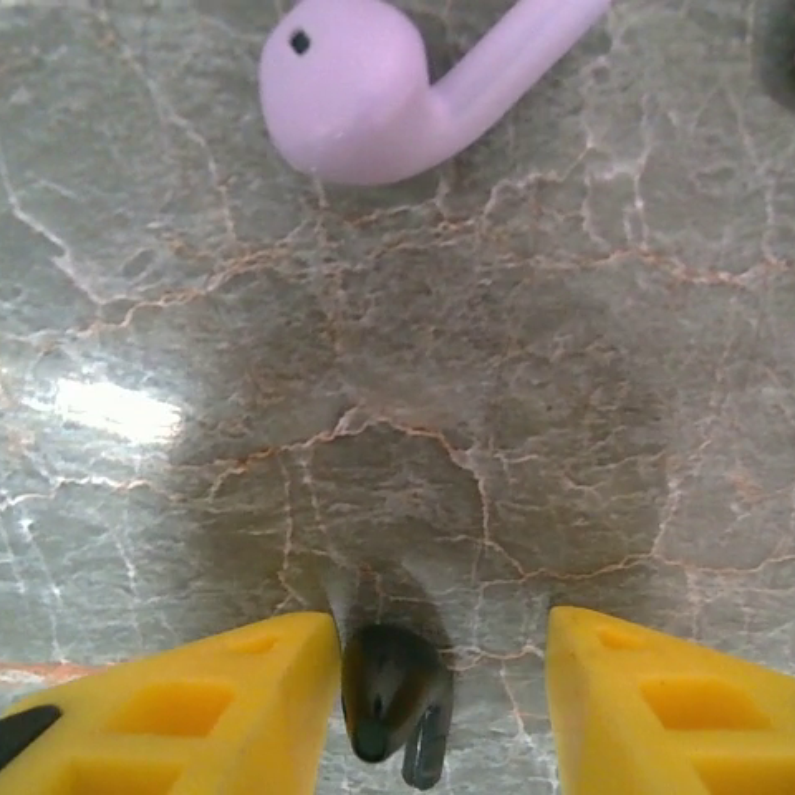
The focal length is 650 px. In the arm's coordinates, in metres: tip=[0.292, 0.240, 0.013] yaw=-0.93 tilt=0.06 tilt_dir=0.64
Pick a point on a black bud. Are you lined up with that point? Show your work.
Black bud: at (390, 698)
Spot straight below the gripper: (434, 635)
Error right in the image ~ -0.006 m
Error up in the image ~ 0.000 m
Image right, in the arm's axes = (cos(yaw), sin(yaw)) = (cos(-0.93), sin(-0.93)) = (0.598, -0.802)
Image up, in the arm's axes = (-sin(yaw), cos(yaw)) = (0.802, 0.598)
Move = error right * image right + error up * image up = -0.006 * (0.598, -0.802) + 0.000 * (0.802, 0.598) = (-0.004, 0.005) m
Goal = tip + move = (0.292, 0.240) + (-0.004, 0.005) = (0.288, 0.245) m
Distance to move = sqrt((-0.004)**2 + 0.005**2) = 0.006 m
Lined up (within 0.02 m)? 0.006 < 0.02, so yes
